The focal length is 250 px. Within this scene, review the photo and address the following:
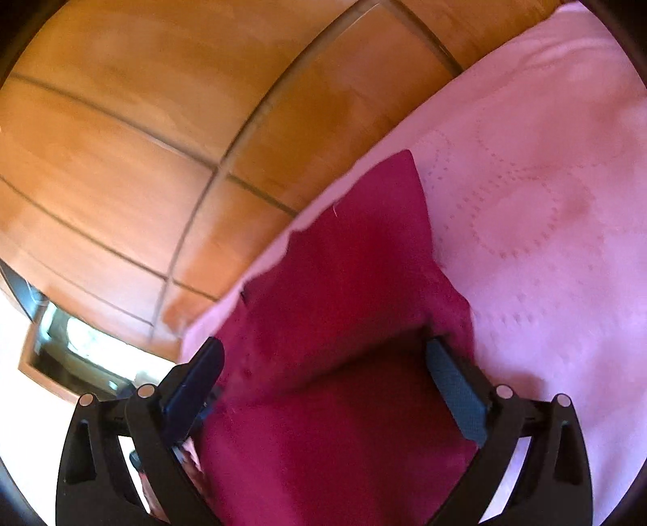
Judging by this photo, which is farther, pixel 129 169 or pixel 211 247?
pixel 211 247

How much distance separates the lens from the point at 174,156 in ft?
1.111

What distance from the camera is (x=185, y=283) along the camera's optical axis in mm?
614

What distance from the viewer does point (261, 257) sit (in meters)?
0.490

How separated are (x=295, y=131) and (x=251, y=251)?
0.285 m

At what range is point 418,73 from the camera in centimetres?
25.0

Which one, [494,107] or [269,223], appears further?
[269,223]

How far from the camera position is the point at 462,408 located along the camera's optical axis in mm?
73

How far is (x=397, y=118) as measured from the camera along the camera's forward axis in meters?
0.311

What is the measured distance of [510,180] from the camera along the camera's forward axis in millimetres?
129

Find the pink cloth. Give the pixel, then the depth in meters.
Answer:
(525, 194), 0.116 meters

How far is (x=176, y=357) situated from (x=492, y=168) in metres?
1.417

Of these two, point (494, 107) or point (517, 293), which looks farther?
point (494, 107)

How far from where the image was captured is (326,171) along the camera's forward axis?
388 mm

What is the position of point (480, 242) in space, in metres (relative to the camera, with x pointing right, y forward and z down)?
(0.102, 0.137, -0.017)

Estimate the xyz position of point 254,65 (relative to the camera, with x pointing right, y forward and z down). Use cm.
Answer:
(-9.2, 24.3, -27.4)

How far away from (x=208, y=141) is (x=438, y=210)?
348 mm

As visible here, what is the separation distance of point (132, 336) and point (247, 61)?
1265mm
